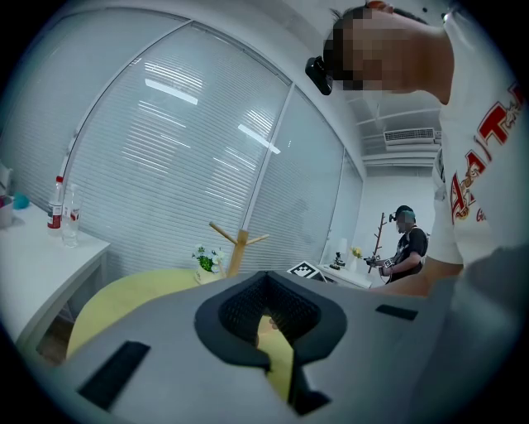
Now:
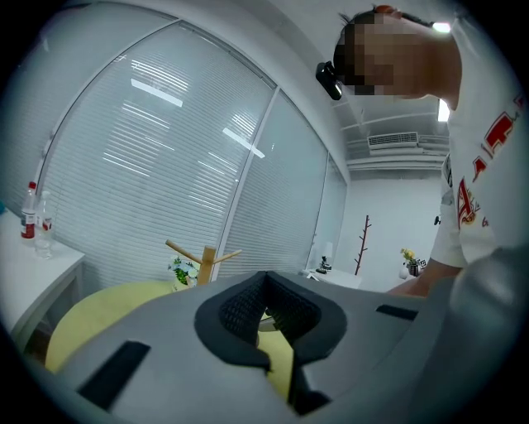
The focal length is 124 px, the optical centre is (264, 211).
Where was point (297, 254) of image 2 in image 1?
[311, 250]
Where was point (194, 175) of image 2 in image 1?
[214, 172]
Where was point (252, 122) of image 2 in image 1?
[269, 119]
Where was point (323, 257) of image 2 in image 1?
[337, 254]
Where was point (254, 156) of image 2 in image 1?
[272, 153]
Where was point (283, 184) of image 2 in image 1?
[299, 180]
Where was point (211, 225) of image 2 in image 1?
[229, 220]
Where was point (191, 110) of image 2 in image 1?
[206, 109]
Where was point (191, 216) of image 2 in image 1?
[211, 211]
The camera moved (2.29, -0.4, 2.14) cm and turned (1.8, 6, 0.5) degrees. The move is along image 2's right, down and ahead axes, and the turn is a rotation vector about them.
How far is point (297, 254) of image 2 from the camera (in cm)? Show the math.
Same point in image 1: (311, 250)
Lens distortion: small
With the camera's turn undone = (311, 250) rotated by (-1.8, -6, -0.5) degrees = (297, 253)
Shift in y = 253 - 254 = -1 px, too small to triangulate
Depth by eye ≈ 120.7 cm
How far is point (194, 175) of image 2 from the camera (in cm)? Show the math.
Same point in image 1: (214, 172)
Lens distortion: too large to triangulate
Depth by eye ≈ 58.5 cm
